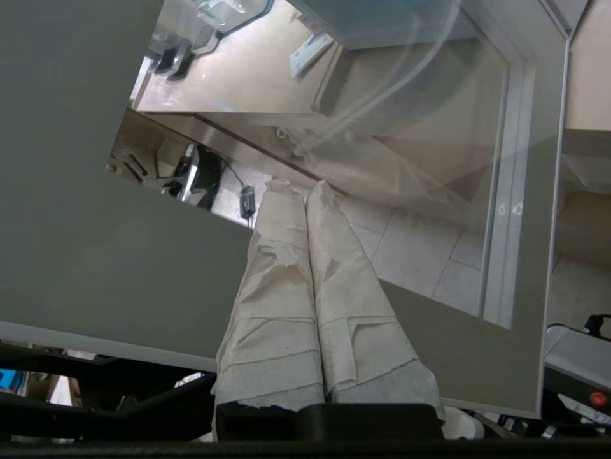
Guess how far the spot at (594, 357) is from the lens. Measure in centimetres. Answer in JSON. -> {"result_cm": 93.8}
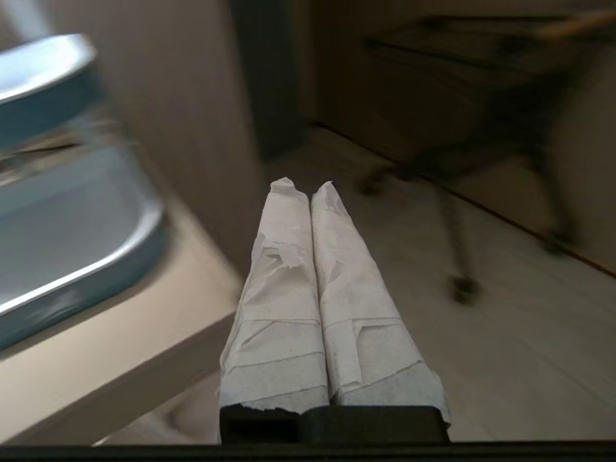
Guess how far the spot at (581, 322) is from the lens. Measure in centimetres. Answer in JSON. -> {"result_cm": 159.7}
